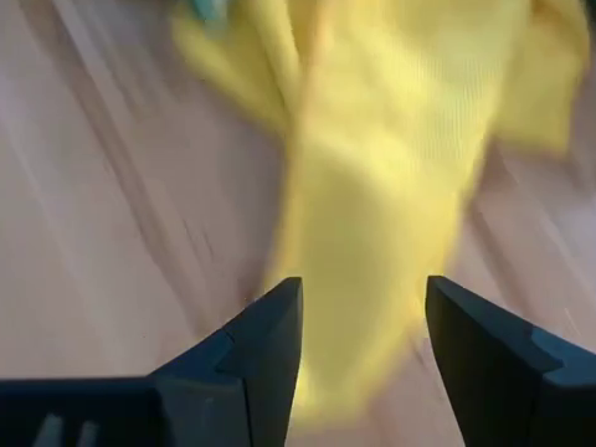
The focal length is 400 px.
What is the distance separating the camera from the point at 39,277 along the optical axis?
0.597 feet

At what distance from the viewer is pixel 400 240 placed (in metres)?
0.182

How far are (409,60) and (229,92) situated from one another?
92 millimetres

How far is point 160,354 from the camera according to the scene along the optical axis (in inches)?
7.05

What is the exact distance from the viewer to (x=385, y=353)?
18.4 cm

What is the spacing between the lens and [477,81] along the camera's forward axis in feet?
0.646

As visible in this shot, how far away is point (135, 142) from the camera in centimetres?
19.9

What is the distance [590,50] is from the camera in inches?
9.38

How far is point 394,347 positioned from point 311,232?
6.7 centimetres

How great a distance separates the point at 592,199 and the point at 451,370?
19.3 cm

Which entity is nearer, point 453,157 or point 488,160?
point 453,157

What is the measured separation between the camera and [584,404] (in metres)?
0.047

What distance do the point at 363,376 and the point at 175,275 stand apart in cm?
9.7

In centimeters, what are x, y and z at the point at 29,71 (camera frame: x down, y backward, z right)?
(-7.3, -20.2, -12.8)

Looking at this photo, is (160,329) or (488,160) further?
(488,160)

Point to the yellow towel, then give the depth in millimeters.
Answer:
(386,162), 185 millimeters

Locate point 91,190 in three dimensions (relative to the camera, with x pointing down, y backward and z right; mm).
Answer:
(-15, -192, -94)
